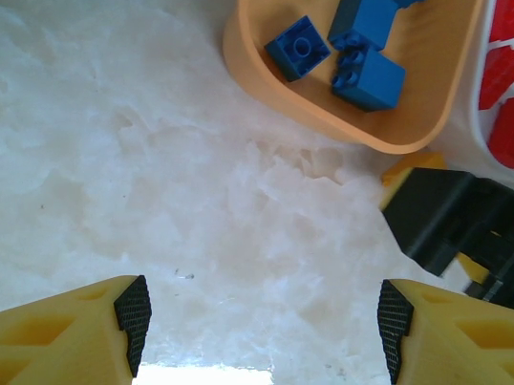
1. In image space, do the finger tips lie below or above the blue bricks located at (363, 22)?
below
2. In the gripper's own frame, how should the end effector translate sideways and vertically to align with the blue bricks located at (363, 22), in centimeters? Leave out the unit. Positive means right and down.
(7.0, -4.2)
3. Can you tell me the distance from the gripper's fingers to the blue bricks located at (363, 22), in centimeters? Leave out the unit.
22.8
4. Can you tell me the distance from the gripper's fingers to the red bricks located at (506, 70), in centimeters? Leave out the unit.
36.2
